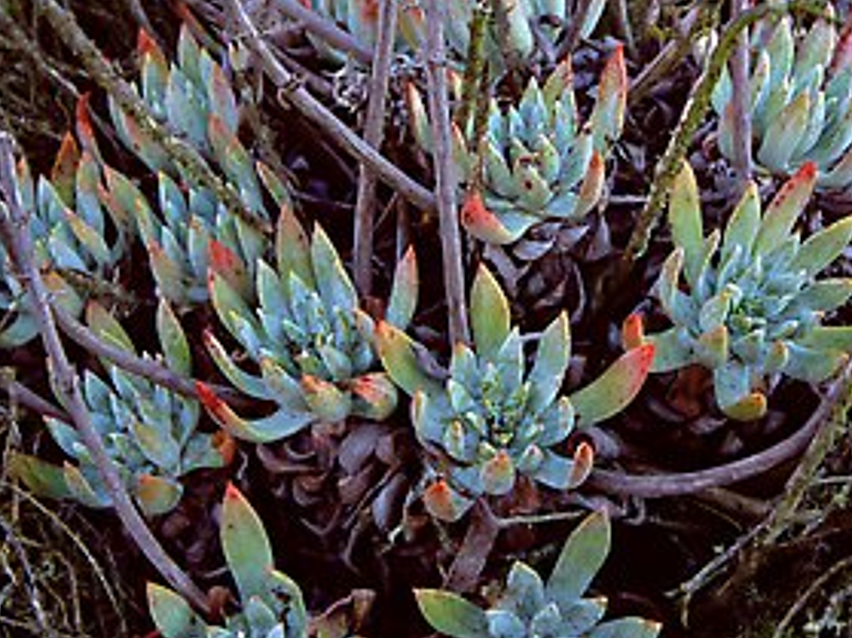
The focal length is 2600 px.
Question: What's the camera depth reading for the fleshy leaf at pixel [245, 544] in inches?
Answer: 42.4 inches

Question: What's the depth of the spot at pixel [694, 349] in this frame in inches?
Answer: 43.1 inches

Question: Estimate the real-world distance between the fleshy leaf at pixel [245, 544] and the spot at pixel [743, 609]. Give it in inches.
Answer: 8.7 inches

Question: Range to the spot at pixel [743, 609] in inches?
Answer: 44.4 inches

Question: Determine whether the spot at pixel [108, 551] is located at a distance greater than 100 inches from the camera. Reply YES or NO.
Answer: NO

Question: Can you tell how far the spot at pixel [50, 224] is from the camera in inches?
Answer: 47.8 inches

